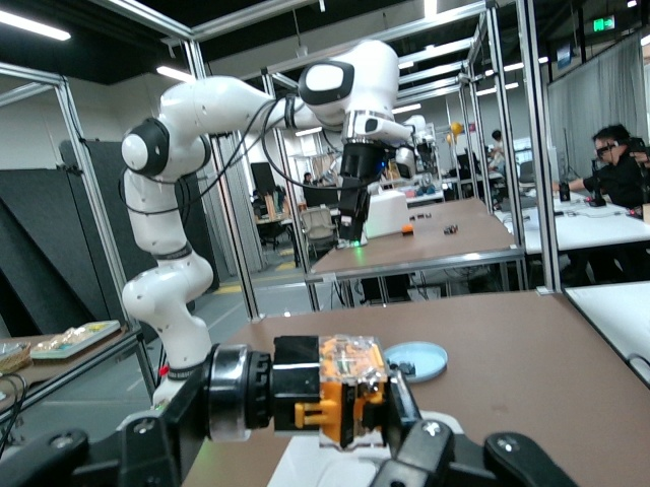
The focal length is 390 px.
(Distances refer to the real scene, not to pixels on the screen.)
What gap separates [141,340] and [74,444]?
1732 millimetres

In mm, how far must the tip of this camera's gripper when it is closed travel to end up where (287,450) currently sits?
689

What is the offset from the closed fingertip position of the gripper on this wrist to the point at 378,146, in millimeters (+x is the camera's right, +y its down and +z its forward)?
(95, -223, 487)

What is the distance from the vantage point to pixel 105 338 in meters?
1.620

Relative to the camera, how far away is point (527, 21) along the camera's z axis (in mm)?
1199

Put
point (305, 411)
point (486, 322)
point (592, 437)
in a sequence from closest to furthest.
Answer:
point (305, 411) → point (592, 437) → point (486, 322)

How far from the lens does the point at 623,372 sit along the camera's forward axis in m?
0.836

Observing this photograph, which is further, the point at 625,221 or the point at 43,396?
the point at 625,221

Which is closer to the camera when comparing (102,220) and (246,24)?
(246,24)

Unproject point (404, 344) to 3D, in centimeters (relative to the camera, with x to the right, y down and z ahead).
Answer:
(22.1, 28.5, 112.5)

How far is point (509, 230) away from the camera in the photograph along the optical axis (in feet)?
7.837

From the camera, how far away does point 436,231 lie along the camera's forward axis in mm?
2811

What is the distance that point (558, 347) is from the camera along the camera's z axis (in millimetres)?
987

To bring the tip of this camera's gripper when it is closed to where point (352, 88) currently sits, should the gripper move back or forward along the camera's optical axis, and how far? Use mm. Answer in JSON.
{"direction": "forward", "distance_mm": 527}

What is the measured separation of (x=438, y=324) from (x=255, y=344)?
2.077 feet

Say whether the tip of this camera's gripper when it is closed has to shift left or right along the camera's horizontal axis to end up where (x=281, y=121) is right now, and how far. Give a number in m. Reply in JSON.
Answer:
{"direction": "left", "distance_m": 0.091}

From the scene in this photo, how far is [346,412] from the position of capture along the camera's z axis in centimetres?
13.4

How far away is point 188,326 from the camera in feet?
3.118

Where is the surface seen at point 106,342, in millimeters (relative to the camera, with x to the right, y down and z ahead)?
(-902, 397, 1591)

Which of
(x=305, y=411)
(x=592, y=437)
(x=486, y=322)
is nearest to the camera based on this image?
(x=305, y=411)

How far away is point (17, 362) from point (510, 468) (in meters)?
1.867

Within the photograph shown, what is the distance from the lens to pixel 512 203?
198.3 cm

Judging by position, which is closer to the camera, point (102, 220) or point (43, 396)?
point (43, 396)

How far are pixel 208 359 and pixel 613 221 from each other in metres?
2.714

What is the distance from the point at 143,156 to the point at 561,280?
133.0 centimetres

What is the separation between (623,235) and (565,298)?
0.995 meters

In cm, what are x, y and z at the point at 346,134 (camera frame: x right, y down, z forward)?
(3.3, -18.6, 66.0)
